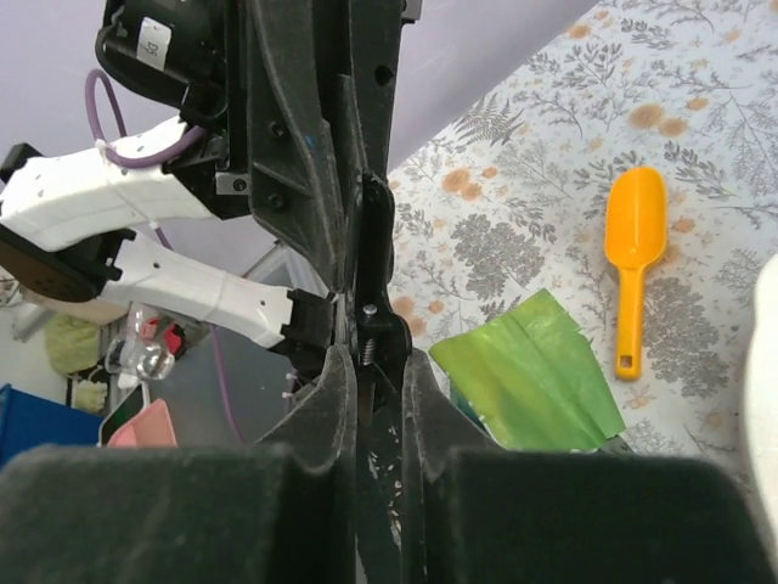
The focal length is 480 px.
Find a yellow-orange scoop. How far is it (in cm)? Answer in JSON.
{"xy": [636, 222], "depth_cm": 49.6}
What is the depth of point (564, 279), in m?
0.568
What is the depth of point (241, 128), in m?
0.205
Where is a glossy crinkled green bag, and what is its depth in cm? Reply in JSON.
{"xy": [528, 371], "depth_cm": 35.6}
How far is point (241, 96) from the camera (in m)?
0.200
